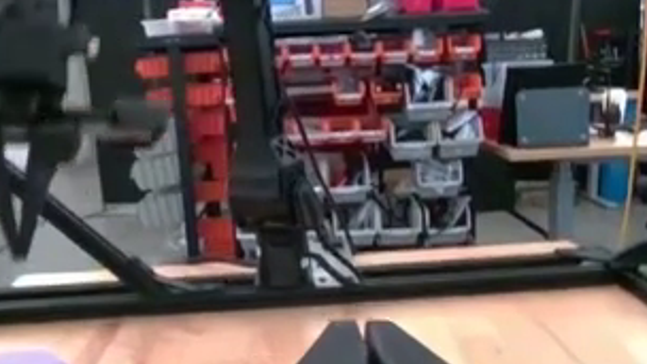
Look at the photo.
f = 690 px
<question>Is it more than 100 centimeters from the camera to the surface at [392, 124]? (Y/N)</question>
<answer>Y</answer>
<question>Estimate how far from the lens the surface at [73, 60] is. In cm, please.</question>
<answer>40.9 centimeters</answer>
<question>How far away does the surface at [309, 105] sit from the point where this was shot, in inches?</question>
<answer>91.3 inches</answer>
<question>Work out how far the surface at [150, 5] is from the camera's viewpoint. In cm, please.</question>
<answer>412.3 centimeters</answer>
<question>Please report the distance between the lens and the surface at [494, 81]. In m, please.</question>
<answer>2.411 meters</answer>
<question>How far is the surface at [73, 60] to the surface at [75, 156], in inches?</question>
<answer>2.3 inches</answer>
